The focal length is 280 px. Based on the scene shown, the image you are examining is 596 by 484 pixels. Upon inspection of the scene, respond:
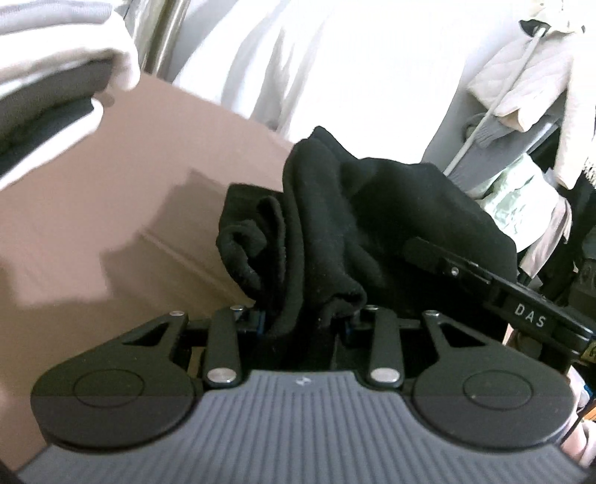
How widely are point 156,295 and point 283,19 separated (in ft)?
2.93

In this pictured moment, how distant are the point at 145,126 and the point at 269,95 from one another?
482 mm

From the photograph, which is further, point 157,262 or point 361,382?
point 157,262

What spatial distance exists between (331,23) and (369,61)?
172 millimetres

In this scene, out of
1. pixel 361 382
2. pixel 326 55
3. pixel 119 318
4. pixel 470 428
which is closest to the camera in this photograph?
pixel 470 428

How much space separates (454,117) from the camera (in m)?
0.99

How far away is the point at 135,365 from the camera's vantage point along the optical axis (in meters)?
0.06

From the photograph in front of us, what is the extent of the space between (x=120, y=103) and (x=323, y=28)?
2.049 ft

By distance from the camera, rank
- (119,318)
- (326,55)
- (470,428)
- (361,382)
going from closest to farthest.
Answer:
(470,428) < (361,382) < (119,318) < (326,55)

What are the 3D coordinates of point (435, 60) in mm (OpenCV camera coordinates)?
(466, -634, 714)

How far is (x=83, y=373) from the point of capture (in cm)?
5.2

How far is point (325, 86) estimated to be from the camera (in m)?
0.73

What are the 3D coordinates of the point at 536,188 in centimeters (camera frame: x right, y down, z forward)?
(128.8, -30.6, 108.3)

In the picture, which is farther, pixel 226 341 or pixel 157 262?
pixel 157 262

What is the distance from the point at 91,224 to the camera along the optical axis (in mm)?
261

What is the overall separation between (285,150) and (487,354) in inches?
24.42

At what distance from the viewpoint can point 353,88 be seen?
0.75 meters

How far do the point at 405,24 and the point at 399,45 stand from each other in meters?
0.10

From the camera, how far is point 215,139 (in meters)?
0.51

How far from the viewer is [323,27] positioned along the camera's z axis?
2.152 feet

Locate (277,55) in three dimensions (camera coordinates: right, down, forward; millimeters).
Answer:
(-71, -594, 724)

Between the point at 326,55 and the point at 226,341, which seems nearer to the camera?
the point at 226,341

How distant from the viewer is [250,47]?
0.73m
